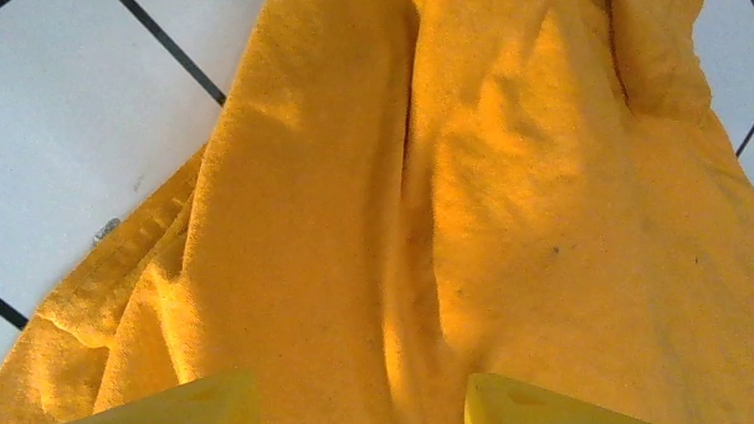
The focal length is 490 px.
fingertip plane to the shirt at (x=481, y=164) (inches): 4.7
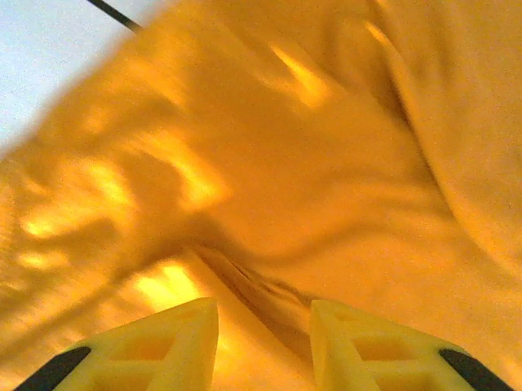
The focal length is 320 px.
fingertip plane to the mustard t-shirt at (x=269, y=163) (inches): 3.0
